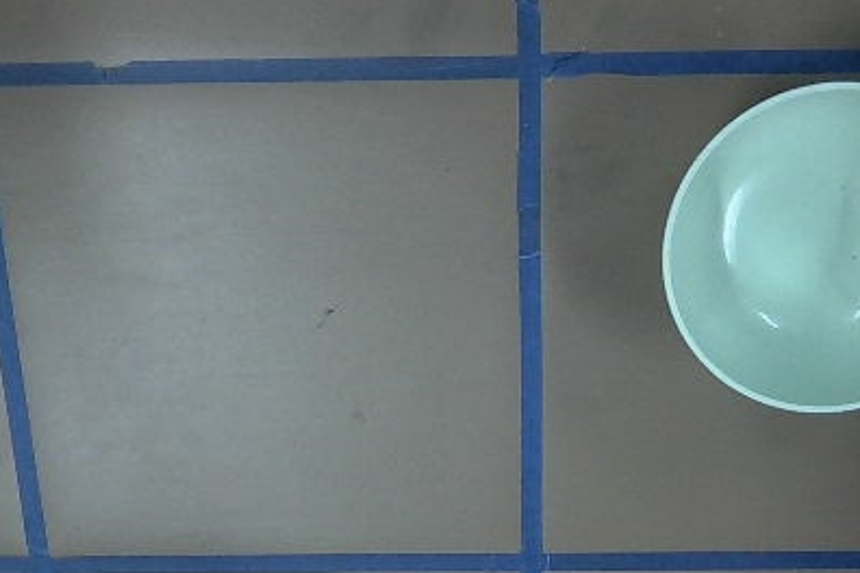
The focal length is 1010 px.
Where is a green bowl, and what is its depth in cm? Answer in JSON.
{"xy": [835, 228], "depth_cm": 45.4}
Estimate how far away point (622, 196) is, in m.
0.456
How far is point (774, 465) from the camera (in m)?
0.488
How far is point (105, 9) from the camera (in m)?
0.437
